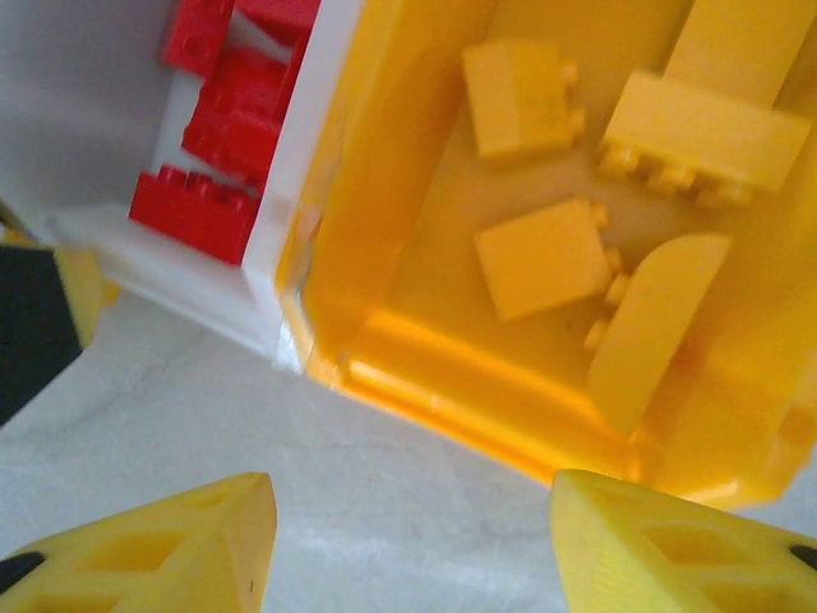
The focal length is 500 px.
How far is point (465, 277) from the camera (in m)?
0.187
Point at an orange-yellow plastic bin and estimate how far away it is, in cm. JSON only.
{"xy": [387, 210], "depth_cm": 15.8}
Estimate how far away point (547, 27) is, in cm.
16.9
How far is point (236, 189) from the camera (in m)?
0.193
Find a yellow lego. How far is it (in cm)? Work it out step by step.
Pixel: (517, 77)
Edges: (514, 39), (534, 153)
Size in pixels = √((534 - 514)² + (153 - 39)²) = 116 px
Actual size ≈ 3.6 cm
Distance from the camera = focal length × actual size / size in pixels = 500 × 3.6 / 116 = 15.5 cm
